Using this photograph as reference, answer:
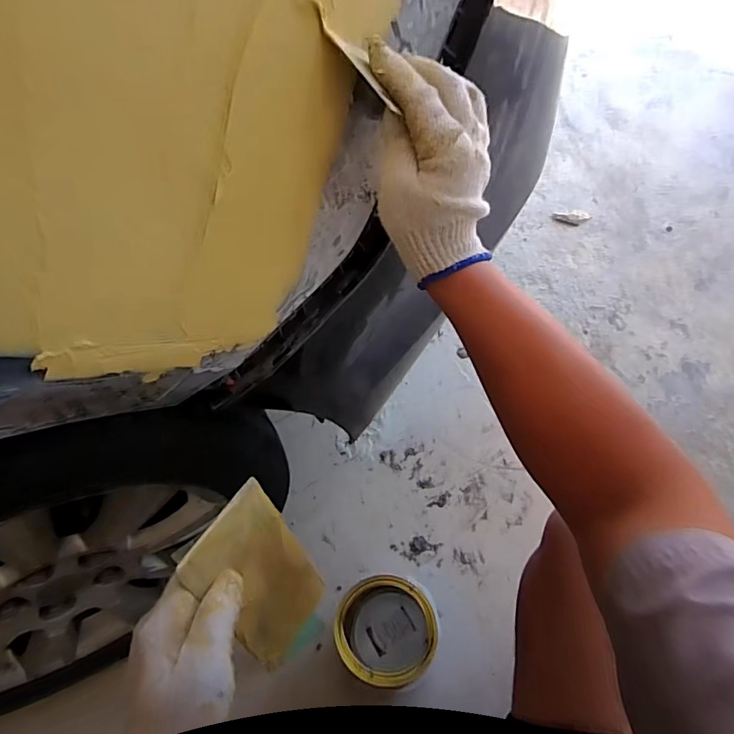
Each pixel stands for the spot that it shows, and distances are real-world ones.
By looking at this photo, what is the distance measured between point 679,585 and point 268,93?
398 millimetres

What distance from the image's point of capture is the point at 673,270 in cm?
126.6

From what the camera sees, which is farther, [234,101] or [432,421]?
[432,421]

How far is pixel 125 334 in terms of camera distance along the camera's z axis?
0.358 metres

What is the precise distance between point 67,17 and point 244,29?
101 mm

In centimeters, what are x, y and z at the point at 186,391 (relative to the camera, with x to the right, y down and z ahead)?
(-15.9, 2.2, 43.0)

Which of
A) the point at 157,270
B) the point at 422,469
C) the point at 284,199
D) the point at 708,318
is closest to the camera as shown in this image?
the point at 157,270

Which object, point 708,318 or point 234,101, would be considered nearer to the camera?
point 234,101

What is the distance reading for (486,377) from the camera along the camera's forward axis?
40.7 cm

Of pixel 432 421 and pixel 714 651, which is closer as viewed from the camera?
pixel 714 651

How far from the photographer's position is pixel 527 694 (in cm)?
53.1

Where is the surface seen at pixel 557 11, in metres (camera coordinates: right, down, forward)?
(0.799, -1.490, 2.036)

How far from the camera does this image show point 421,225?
1.199 ft

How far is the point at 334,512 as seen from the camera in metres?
0.999

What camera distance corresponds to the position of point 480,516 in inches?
38.40

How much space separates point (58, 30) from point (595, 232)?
1391mm

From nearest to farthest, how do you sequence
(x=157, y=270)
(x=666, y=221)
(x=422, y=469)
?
(x=157, y=270)
(x=422, y=469)
(x=666, y=221)

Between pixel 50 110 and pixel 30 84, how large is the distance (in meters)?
0.014

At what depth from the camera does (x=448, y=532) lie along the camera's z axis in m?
0.959

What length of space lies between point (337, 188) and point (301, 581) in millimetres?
356

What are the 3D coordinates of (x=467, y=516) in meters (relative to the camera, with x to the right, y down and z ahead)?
(0.202, 0.300, 0.978)

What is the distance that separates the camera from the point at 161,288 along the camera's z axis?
36.2 cm

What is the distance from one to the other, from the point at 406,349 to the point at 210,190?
39.2 cm
